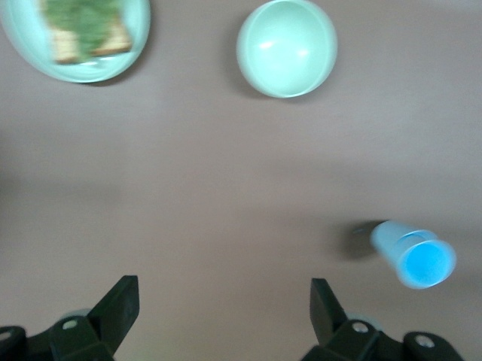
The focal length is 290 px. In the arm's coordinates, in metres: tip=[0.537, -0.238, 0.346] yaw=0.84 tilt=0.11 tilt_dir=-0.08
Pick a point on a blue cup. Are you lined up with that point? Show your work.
Blue cup: pixel (424, 259)
Spot straight below the gripper: (223, 184)
Error right in the image: about 0.313 m
Error up in the image: about -0.117 m
Image right, in the arm's axes = (cos(yaw), sin(yaw)) = (cos(0.84), sin(0.84)) = (0.667, 0.745)
Image up, in the arm's axes = (-sin(yaw), cos(yaw)) = (-0.745, 0.667)
Move = error right * image right + error up * image up = 0.313 * (0.667, 0.745) + (-0.117) * (-0.745, 0.667) = (0.296, 0.155) m
Target = tip + move = (0.537, -0.238) + (0.296, 0.155) = (0.833, -0.083) m
Length of the move = sqrt(0.296^2 + 0.155^2) = 0.334 m
Lined up (within 0.02 m)? 0.334 >= 0.02, so no
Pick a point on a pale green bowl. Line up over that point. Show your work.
Pale green bowl: pixel (287, 37)
Spot straight below the gripper: (223, 184)
Error right in the image: about 0.107 m
Error up in the image: about 0.233 m
Image right, in the arm's axes = (cos(yaw), sin(yaw)) = (cos(0.84), sin(0.84)) = (0.667, 0.745)
Image up, in the arm's axes = (-sin(yaw), cos(yaw)) = (-0.745, 0.667)
Move = error right * image right + error up * image up = 0.107 * (0.667, 0.745) + 0.233 * (-0.745, 0.667) = (-0.102, 0.235) m
Target = tip + move = (0.537, -0.238) + (-0.102, 0.235) = (0.435, -0.003) m
Length of the move = sqrt((-0.102)^2 + 0.235^2) = 0.256 m
Lined up before the move (within 0.02 m)? 0.256 >= 0.02, so no
